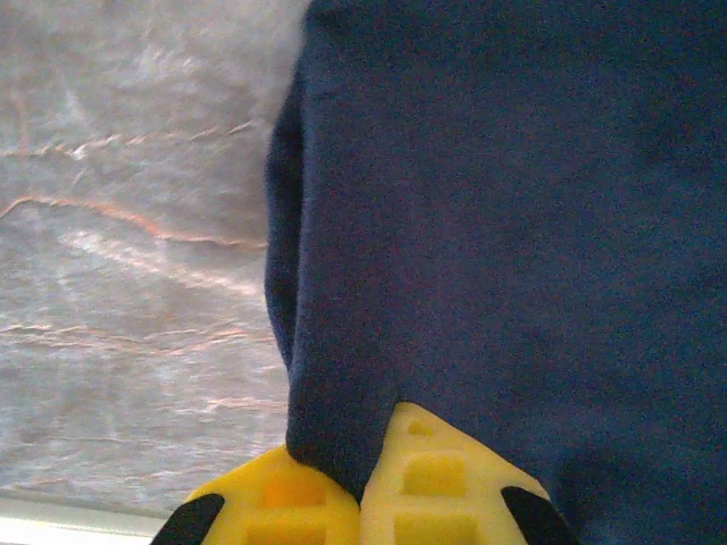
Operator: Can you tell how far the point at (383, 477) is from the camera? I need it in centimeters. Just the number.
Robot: 6.7
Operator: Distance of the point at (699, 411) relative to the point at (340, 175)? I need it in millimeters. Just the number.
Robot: 187
